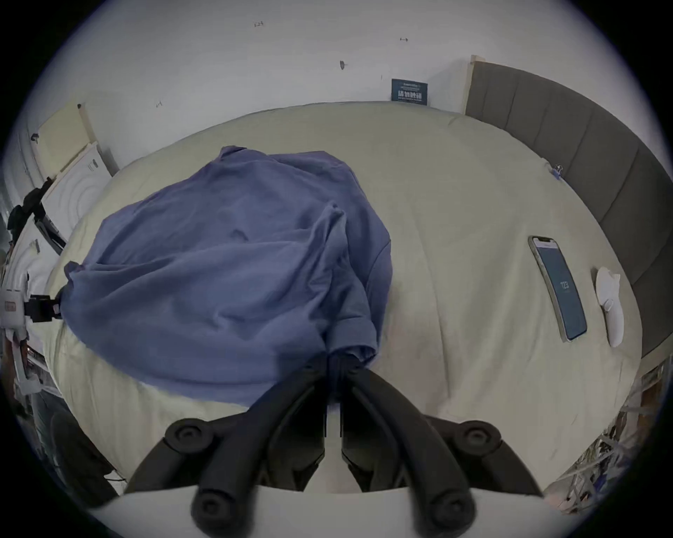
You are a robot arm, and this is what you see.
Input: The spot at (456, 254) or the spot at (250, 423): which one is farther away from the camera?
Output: spot at (456, 254)
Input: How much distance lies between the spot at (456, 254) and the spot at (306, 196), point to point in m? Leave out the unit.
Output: 0.162
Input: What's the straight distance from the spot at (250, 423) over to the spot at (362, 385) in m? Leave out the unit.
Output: 0.047
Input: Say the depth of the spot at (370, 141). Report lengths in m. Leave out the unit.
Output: 0.323
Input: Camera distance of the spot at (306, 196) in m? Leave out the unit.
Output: 0.195
